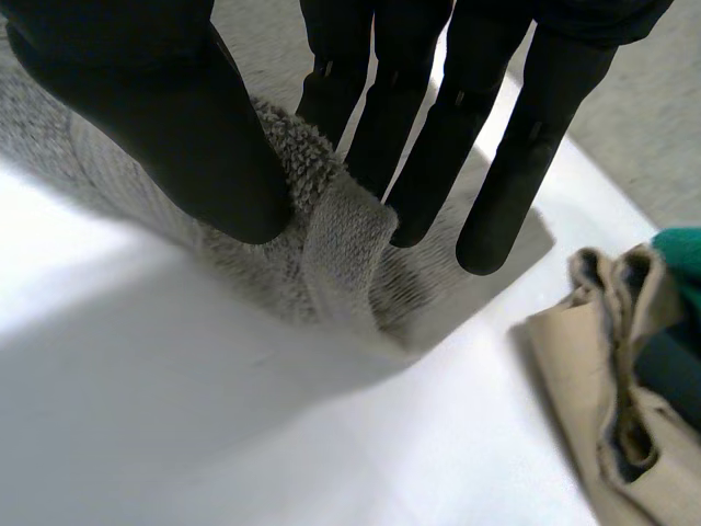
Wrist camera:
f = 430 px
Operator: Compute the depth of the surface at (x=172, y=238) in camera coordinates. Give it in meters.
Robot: About 0.155 meters
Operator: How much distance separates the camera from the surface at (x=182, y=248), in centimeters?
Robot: About 15.7 centimeters
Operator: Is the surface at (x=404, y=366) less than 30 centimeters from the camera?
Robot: Yes
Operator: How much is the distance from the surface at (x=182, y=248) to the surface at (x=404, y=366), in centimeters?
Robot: About 9.9 centimeters
